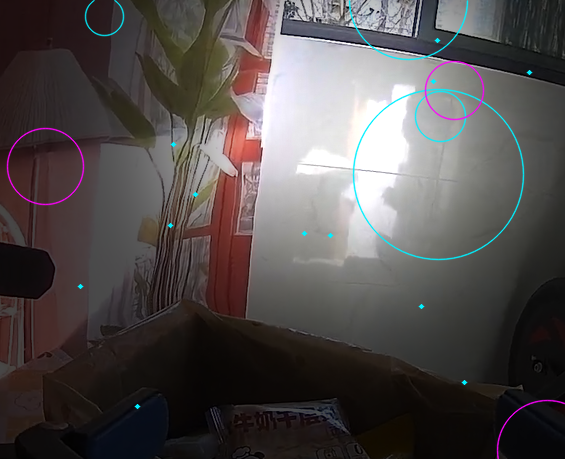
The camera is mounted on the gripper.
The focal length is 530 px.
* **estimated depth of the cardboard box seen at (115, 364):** 15 in
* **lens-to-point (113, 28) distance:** 26 in
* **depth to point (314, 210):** 54 in
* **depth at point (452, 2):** 52 in
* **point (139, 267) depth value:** 34 in
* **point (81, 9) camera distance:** 24 in
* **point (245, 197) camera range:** 40 in
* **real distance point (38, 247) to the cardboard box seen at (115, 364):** 15 in
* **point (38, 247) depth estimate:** 27 in
